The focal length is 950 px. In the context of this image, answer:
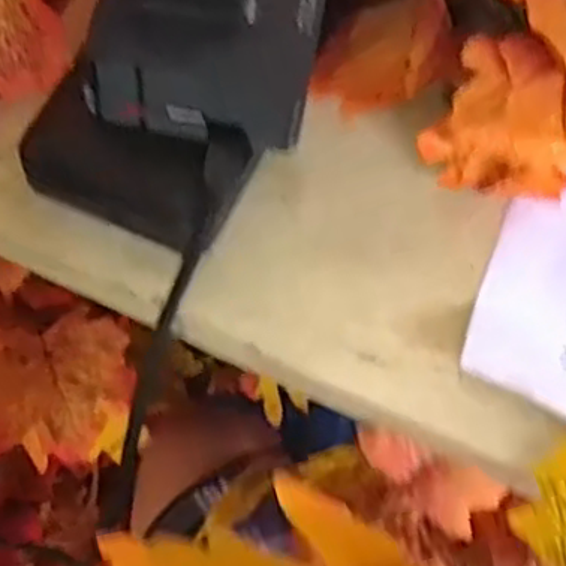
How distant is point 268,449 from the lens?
505 mm

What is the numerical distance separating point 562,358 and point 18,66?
0.716 feet

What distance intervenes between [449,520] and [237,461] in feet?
0.479

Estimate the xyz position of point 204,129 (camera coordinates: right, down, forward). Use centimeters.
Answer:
(-2.6, -5.1, 32.0)

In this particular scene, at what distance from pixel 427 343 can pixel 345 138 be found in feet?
0.285

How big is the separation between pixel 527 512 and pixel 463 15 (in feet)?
0.593

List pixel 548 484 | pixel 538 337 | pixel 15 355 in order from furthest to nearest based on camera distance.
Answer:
1. pixel 15 355
2. pixel 538 337
3. pixel 548 484

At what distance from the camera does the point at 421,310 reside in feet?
1.091

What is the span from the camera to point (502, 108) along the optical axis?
0.319 meters

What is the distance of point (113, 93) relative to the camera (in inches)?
12.56

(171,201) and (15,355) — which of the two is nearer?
(171,201)

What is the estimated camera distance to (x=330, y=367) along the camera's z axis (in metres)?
0.323

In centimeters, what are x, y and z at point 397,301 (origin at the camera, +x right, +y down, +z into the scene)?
(4.0, 0.7, 33.3)

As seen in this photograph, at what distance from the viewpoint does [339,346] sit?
0.325 metres

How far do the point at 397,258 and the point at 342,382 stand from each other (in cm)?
5.2

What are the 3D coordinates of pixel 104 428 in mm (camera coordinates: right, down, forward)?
(-105, 86, 554)

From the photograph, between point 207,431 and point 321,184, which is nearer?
point 321,184

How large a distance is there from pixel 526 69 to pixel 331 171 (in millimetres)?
78

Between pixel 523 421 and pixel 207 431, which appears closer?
pixel 523 421

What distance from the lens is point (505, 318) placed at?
333 millimetres

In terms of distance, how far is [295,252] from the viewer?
1.104ft

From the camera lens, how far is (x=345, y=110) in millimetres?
368

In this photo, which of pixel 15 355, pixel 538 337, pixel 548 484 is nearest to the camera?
pixel 548 484
